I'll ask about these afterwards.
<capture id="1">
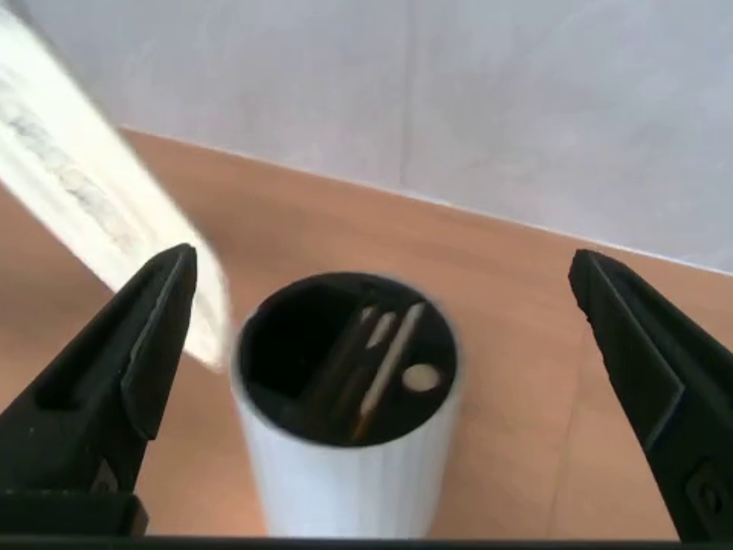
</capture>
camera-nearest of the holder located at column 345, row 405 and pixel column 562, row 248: the holder located at column 345, row 405
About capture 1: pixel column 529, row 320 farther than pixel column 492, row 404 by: 88 mm
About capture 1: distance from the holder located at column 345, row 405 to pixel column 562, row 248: 520 mm
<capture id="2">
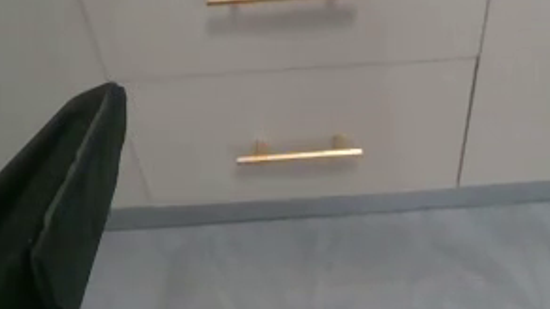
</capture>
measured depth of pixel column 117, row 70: 727 mm
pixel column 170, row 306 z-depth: 886 mm
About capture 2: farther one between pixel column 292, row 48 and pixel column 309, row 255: pixel column 309, row 255
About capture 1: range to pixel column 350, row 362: 308 mm
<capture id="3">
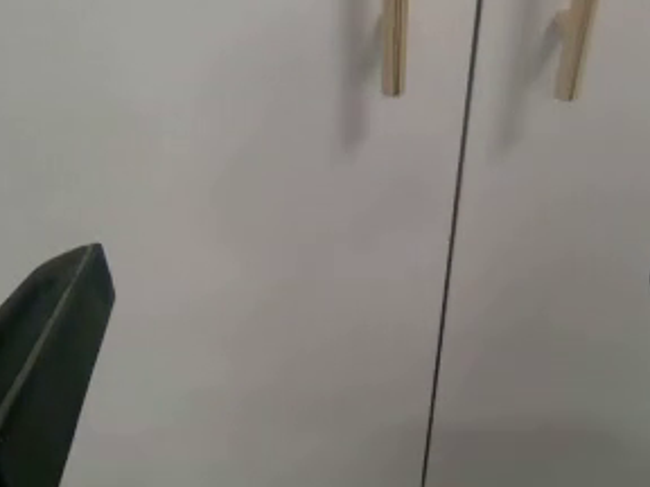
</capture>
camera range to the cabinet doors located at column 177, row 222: 434 mm
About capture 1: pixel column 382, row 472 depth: 280 mm
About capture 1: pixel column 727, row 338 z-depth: 588 mm
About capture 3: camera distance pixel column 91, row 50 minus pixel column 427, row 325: -130 mm
